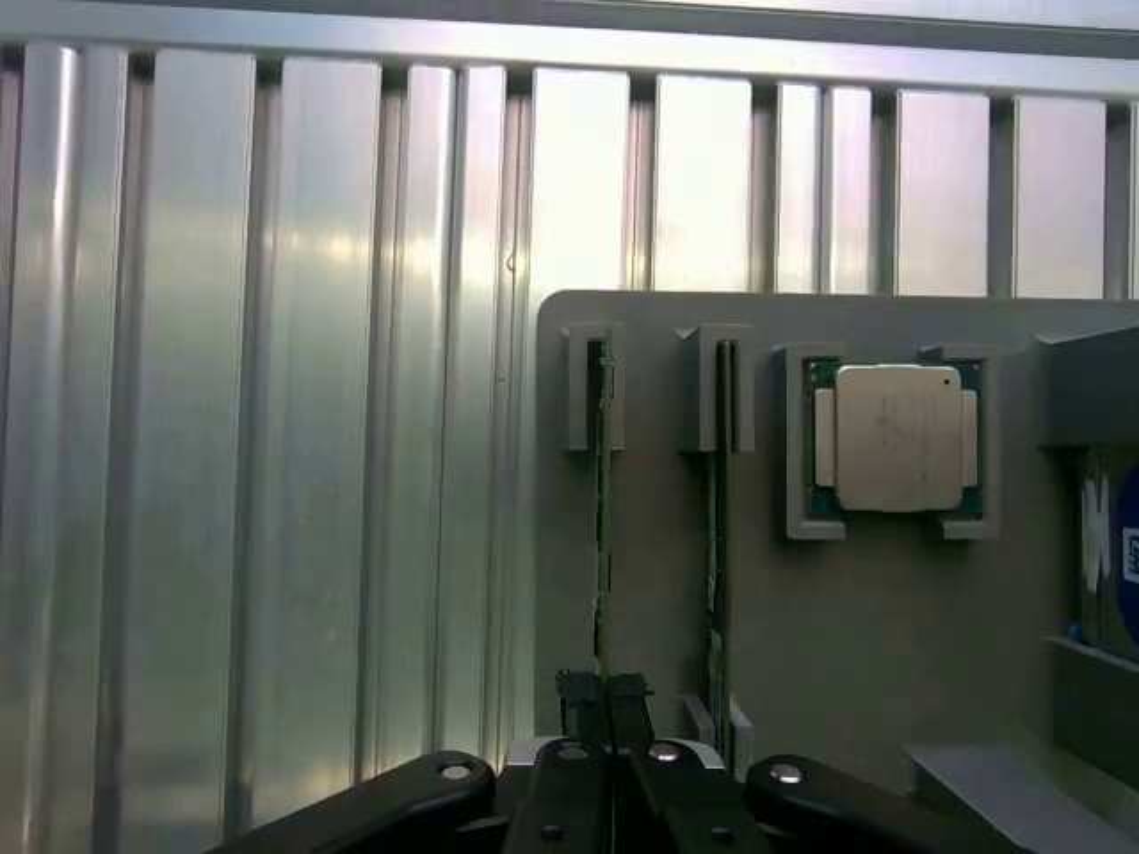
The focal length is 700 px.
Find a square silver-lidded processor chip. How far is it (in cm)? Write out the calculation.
Pixel: (899, 431)
Edge pixels: (899, 365), (899, 511)
Apparent size = 511 - 365 = 146 px
True size ~ 4.3 cm
Depth = focal length * true size / apparent size = 700 * 4.3 / 146 = 20.6 cm
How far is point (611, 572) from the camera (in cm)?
21.1
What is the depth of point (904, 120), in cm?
22.8
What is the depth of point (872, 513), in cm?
21.6
